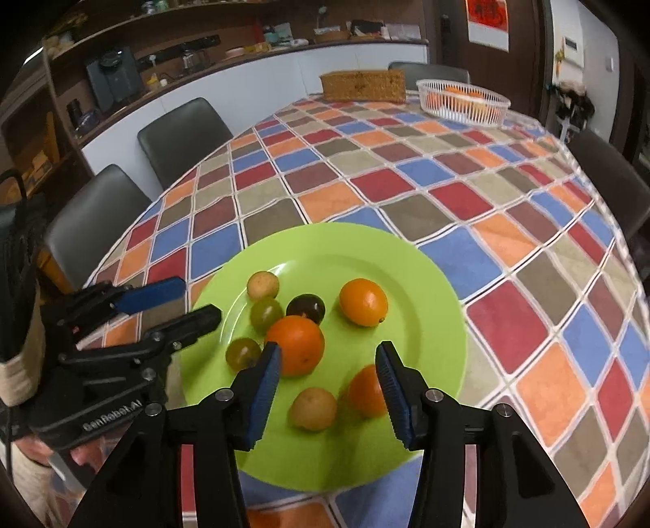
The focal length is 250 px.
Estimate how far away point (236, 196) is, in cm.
34.2
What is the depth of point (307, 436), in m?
0.14
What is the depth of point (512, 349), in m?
0.15
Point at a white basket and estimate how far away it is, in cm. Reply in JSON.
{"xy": [486, 111], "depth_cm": 41.3}
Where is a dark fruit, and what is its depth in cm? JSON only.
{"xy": [308, 305], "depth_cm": 17.7}
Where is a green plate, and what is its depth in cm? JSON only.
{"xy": [315, 257], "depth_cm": 22.5}
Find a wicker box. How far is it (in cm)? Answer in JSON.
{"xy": [355, 85], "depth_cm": 57.3}
